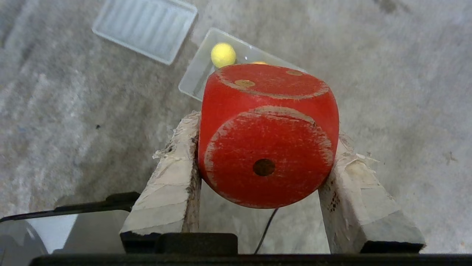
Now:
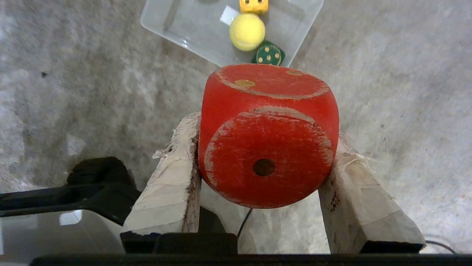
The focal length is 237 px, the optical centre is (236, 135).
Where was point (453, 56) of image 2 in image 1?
[416, 116]
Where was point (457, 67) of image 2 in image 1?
[422, 124]
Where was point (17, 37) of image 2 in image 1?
[86, 100]
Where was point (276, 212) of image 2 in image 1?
hidden
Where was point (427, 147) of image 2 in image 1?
[415, 192]
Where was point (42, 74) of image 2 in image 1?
[97, 126]
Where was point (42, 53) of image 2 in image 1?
[101, 111]
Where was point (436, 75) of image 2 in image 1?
[406, 130]
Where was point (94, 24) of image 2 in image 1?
[142, 92]
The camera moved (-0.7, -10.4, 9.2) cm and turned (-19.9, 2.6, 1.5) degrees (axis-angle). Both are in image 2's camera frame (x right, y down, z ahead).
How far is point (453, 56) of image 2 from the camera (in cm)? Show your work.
Match in image 1: (416, 116)
Lens distortion: small
Without the rotation = (416, 116) rotated by (19.9, -2.6, -1.5) degrees = (414, 24)
Parallax in x = 414 - 453 = -39 px
Pixels from centre = 414 - 236 = 178 px
Depth = (focal length * move right - pixels from centre * move ahead) / parallax = (237 * (-0.7) - 178 * 9.2) / (-39) = (-165.9 - 1637.6) / (-39) = -1803.5 / (-39) = 46.2 cm
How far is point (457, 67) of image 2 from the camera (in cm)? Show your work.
Match in image 1: (422, 124)
Lens distortion: small
Without the rotation = (422, 124) rotated by (19.9, -2.6, -1.5) degrees = (418, 33)
Parallax in x = 418 - 457 = -39 px
Pixels from centre = 418 - 236 = 182 px
Depth = (focal length * move right - pixels from centre * move ahead) / parallax = (237 * (-0.7) - 182 * 9.2) / (-39) = (-165.9 - 1674.4) / (-39) = -1840.3 / (-39) = 47.2 cm
